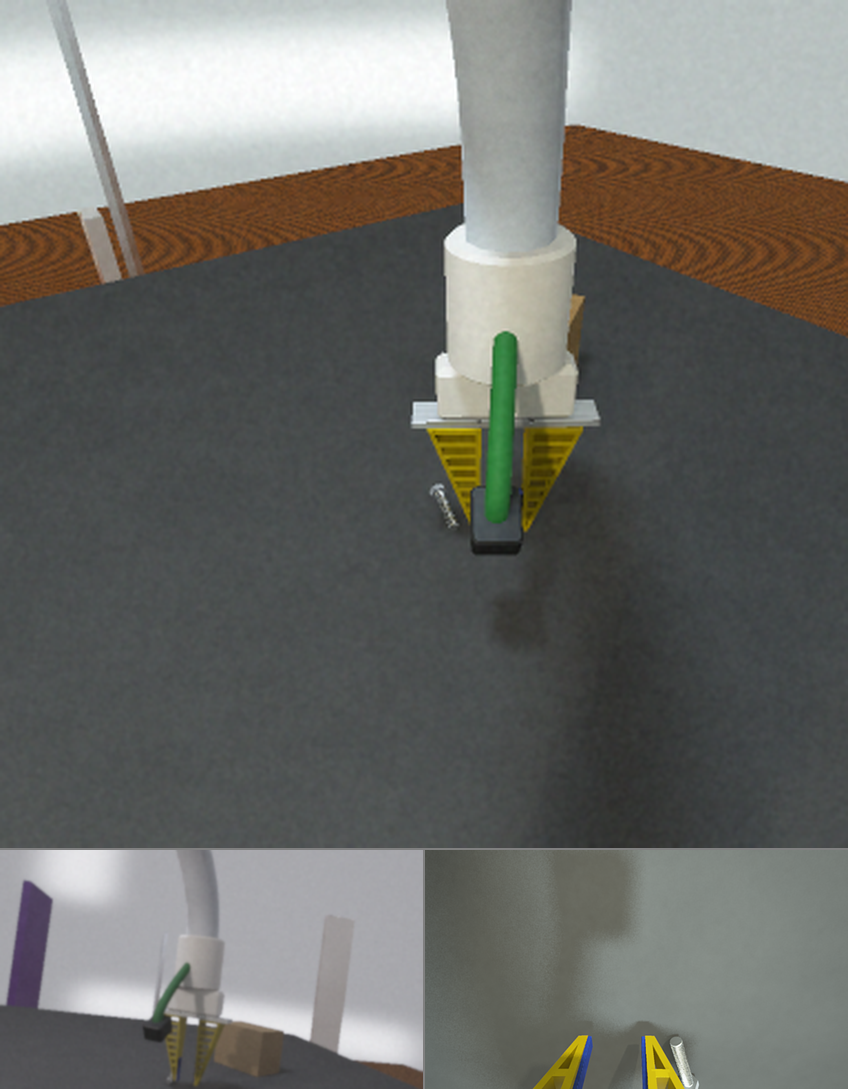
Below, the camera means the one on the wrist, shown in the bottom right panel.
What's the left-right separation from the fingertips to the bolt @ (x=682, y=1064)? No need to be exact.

4 cm to the right

